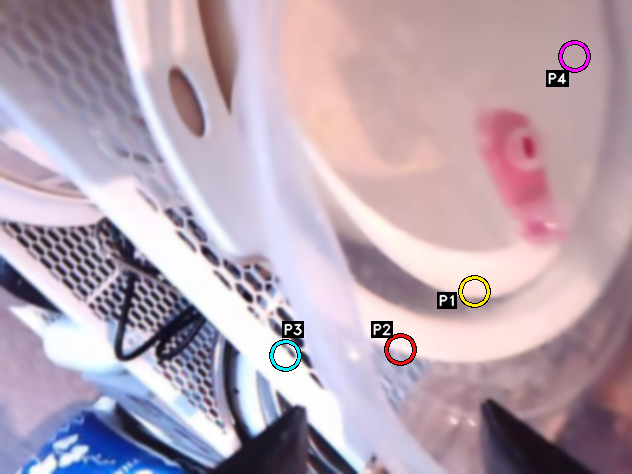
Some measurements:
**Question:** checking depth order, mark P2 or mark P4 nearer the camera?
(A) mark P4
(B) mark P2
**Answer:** B

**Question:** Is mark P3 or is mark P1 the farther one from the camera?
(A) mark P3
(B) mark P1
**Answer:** A

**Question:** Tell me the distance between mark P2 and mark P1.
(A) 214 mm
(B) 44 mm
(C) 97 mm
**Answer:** B

